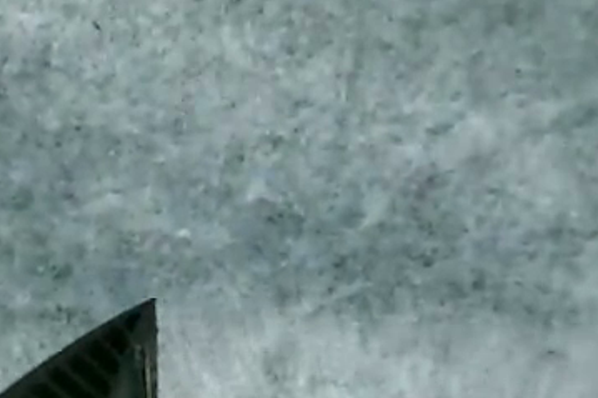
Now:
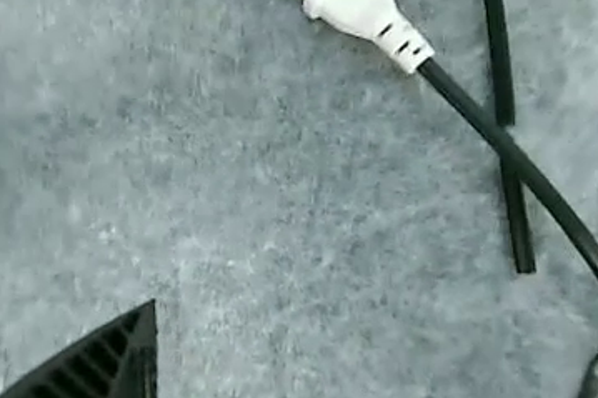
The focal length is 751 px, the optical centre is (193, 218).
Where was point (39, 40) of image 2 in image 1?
out of view
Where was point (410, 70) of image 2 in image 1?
out of view
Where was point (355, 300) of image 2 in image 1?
[424, 285]
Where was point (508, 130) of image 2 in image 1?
out of view
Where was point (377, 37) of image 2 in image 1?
out of view
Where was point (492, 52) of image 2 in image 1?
out of view
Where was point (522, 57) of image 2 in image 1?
out of view
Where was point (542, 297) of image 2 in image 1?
out of view
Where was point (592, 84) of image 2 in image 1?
out of view
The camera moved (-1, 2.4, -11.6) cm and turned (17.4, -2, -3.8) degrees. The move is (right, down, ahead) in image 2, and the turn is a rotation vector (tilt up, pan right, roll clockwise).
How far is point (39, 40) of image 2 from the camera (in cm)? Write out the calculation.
Match in image 1: out of view, so can't triangulate
Depth ≈ 24.0 cm
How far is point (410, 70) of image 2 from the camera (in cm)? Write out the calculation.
Match in image 1: out of view, so can't triangulate
Depth ≈ 21.7 cm
